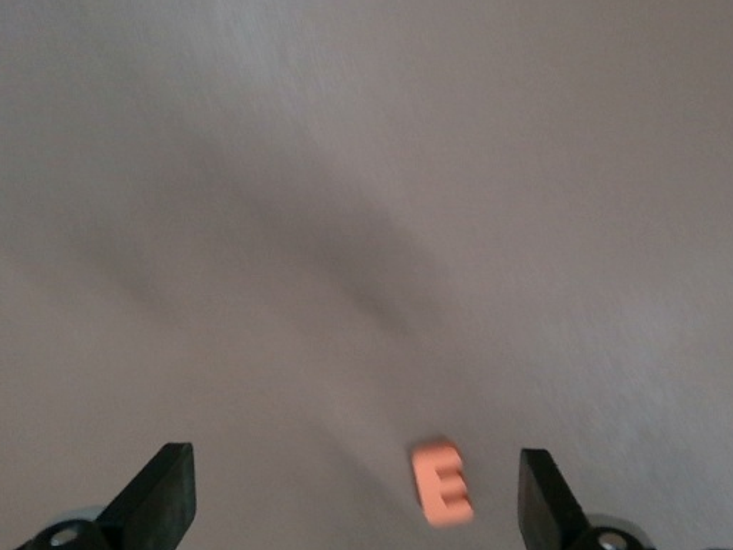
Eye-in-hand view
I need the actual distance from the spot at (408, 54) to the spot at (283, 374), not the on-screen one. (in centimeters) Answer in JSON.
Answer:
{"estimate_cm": 14.4}
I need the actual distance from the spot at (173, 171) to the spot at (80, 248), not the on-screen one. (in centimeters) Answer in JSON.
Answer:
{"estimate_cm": 5.3}
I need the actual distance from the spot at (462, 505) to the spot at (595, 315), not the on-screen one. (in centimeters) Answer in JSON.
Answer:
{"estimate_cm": 9.8}
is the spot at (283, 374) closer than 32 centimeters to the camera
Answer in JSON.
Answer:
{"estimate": true}
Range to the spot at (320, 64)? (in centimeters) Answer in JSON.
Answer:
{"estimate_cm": 22.5}
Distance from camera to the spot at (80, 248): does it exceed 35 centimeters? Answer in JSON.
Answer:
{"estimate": false}
